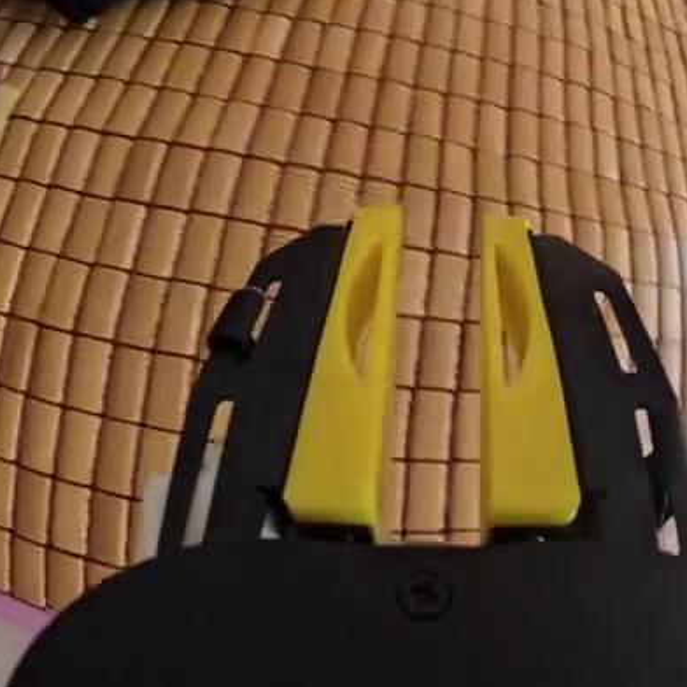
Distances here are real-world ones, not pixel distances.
Input: dist the point at (363, 600) to the point at (277, 605)?
Output: About 1.0 centimeters, straight-line.
Input: Quick one: depth of the point at (277, 605)?
Output: The camera is 5.6 centimeters from the point at (277, 605).
Input: Say the depth of the point at (202, 609).
Output: Depth: 5.7 centimeters.
Input: distance camera the point at (398, 572)
Output: The point at (398, 572) sits about 5.7 centimeters away.
Input: Determine whether the point at (363, 600) is located at a distance greater than 11 centimeters from the camera.
Output: nope
